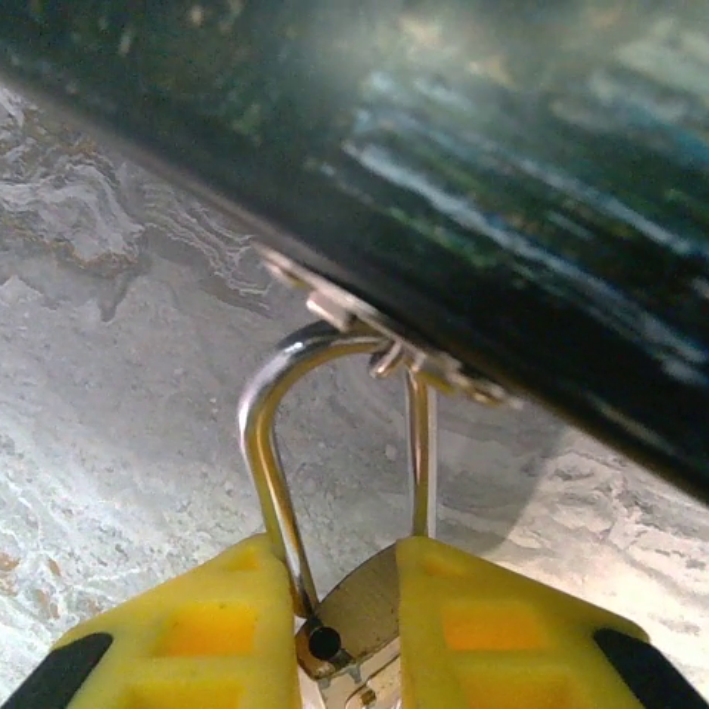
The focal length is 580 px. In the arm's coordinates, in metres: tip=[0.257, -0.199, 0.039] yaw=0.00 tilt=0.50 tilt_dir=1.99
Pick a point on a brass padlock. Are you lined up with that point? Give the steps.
Brass padlock: pixel (375, 609)
Going straight down, the gripper lands at: (352, 568)
Offset right in the picture ≈ 0.004 m
Offset up in the picture ≈ -0.006 m
Picture right, in the arm's axes = (cos(yaw), sin(yaw)) = (cos(0.00), sin(0.00)) = (1.000, 0.000)
Picture up, in the arm's axes = (-sin(yaw), cos(yaw)) = (0.000, 1.000)
Move = offset right * picture right + offset up * picture up = 0.004 * (1.000, 0.000) + (-0.006) * (0.000, 1.000) = (0.004, -0.006) m
New position = tip + move = (0.257, -0.199) + (0.004, -0.006) = (0.261, -0.205) m
Length of the move = sqrt(0.004^2 + (-0.006)^2) = 0.007 m
Lined up (within 0.02 m)? 0.007 < 0.02, so yes
